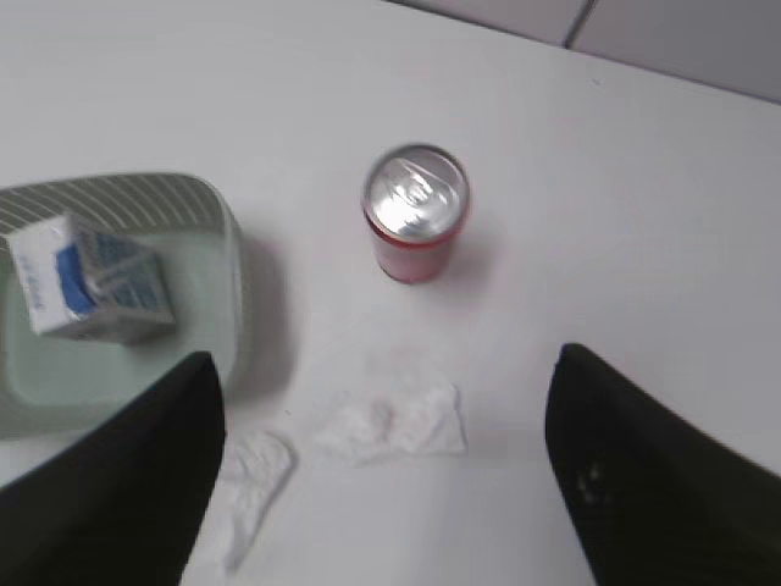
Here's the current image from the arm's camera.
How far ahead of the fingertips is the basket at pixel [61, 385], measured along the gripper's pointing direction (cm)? 26.6
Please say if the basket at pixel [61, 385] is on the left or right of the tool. left
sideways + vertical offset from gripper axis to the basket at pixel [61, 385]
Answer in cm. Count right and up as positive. [-22.8, -18.0]
